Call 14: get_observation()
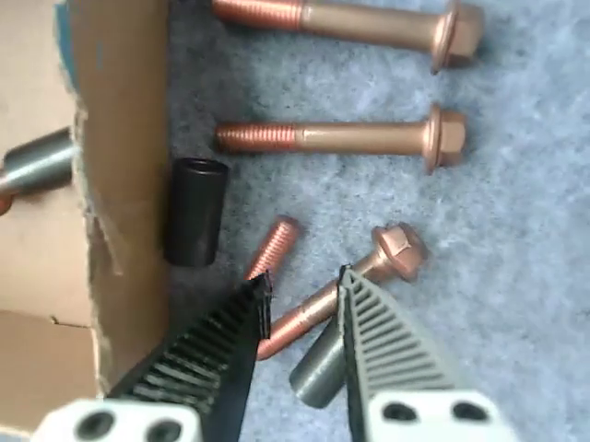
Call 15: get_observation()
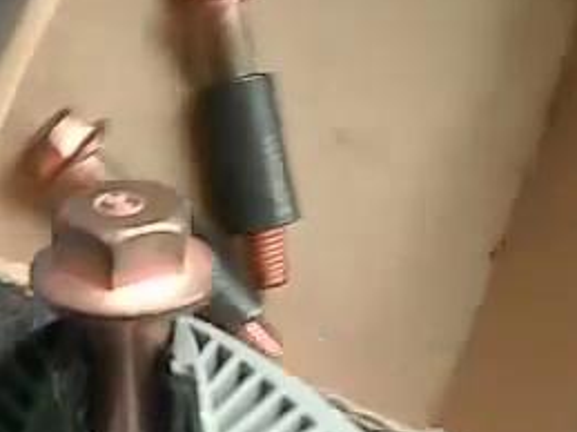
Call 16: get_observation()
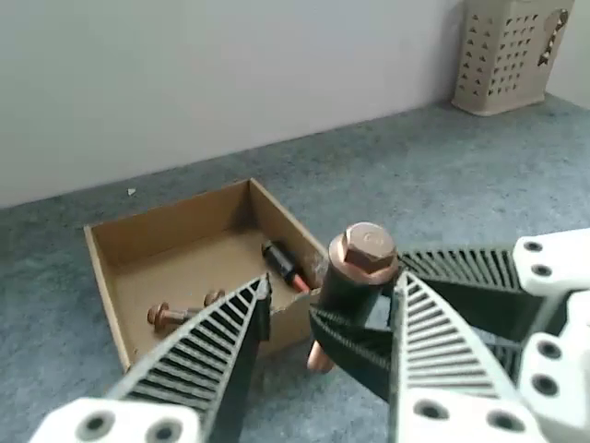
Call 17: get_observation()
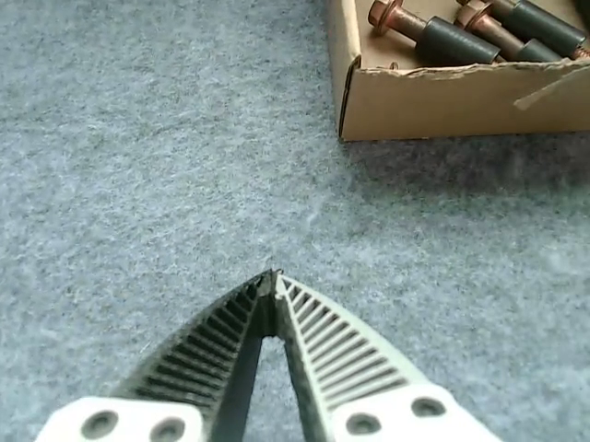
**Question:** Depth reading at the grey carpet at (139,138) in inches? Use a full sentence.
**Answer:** The camera depth at the grey carpet at (139,138) is 7.6 in.

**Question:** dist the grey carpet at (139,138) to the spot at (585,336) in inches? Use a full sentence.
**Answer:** The straight-line distance between the grey carpet at (139,138) and the spot at (585,336) is 8.0 in.

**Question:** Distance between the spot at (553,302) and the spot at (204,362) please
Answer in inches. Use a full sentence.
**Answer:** The real-world distance between the spot at (553,302) and the spot at (204,362) is approximately 5.6 in.

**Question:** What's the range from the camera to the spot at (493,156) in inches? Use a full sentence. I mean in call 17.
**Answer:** From where the picture was taken, the spot at (493,156) is about 7.4 in away.

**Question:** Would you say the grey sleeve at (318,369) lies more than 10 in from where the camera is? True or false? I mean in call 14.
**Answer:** false

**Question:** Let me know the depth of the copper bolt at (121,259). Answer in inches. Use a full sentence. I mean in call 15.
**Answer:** The distance between the lens and the copper bolt at (121,259) is 4.3 in.

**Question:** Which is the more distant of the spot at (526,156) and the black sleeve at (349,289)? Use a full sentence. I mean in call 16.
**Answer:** Comparing how far the spot at (526,156) and the black sleeve at (349,289) are from the camera, the farther is the spot at (526,156).

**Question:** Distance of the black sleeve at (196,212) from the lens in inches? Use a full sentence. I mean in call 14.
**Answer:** The camera is separated from the black sleeve at (196,212) by 5.3 in.

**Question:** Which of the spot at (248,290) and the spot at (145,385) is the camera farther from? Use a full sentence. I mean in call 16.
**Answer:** As for the spot at (248,290) and the spot at (145,385), the farther away is the spot at (248,290).

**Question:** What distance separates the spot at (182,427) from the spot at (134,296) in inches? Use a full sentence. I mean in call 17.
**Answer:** The direct distance between the spot at (182,427) and the spot at (134,296) works out to 4.1 in.

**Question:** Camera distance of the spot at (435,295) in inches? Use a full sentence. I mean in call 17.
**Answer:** The distance between the lens and the spot at (435,295) is 6.5 in.

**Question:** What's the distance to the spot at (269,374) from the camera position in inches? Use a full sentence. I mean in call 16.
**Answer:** Along the camera's viewing axis, the spot at (269,374) is 11.3 in out.

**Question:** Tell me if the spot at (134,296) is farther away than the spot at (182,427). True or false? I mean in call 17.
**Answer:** true

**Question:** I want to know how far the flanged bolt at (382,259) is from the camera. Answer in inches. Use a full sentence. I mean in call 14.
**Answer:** The picture puts the flanged bolt at (382,259) at a depth of 5.3 in.

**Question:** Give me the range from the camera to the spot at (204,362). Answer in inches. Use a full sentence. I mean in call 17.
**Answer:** The spot at (204,362) lies at roughly 3.6 in from the camera.

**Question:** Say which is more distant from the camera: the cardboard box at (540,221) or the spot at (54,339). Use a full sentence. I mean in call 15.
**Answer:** Of the cardboard box at (540,221) and the spot at (54,339), the more distant from the viewpoint is the cardboard box at (540,221).

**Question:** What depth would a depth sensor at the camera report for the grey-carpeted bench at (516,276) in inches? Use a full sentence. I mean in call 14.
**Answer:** The grey-carpeted bench at (516,276) lies at roughly 5.4 in from the camera.

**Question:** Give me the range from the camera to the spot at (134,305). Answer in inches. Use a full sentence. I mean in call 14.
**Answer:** From the look of it, the spot at (134,305) is 5.0 in from the camera.

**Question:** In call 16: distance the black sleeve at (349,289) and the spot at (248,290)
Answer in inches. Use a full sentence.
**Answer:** The straight-line distance between the black sleeve at (349,289) and the spot at (248,290) is 1.2 in.

